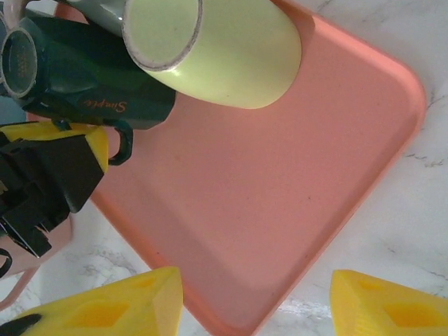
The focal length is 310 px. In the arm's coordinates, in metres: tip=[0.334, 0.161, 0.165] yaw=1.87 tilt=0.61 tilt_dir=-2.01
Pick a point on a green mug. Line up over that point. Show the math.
Green mug: pixel (87, 87)
Spot straight below the gripper: (351, 207)
Error right in the image: about -0.167 m
Error up in the image: about 0.085 m
Image right, in the arm's axes = (cos(yaw), sin(yaw)) = (cos(1.87), sin(1.87)) = (-0.295, 0.956)
Image up, in the arm's axes = (-sin(yaw), cos(yaw)) = (-0.956, -0.295)
Move = error right * image right + error up * image up = -0.167 * (-0.295, 0.956) + 0.085 * (-0.956, -0.295) = (-0.032, -0.185) m
New position = tip + move = (0.334, 0.161) + (-0.032, -0.185) = (0.302, -0.024) m
Length of the move = sqrt((-0.032)^2 + (-0.185)^2) = 0.188 m
Already lined up (within 0.02 m)? 0.188 >= 0.02, so no
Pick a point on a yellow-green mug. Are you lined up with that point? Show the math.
Yellow-green mug: pixel (216, 40)
Spot straight below the gripper: (351, 207)
Error right in the image: about -0.051 m
Error up in the image: about 0.096 m
Image right, in the arm's axes = (cos(yaw), sin(yaw)) = (cos(1.87), sin(1.87)) = (-0.295, 0.956)
Image up, in the arm's axes = (-sin(yaw), cos(yaw)) = (-0.956, -0.295)
Move = error right * image right + error up * image up = -0.051 * (-0.295, 0.956) + 0.096 * (-0.956, -0.295) = (-0.077, -0.077) m
New position = tip + move = (0.334, 0.161) + (-0.077, -0.077) = (0.257, 0.084) m
Length of the move = sqrt((-0.077)^2 + (-0.077)^2) = 0.109 m
Lined up (within 0.02 m)? 0.109 >= 0.02, so no
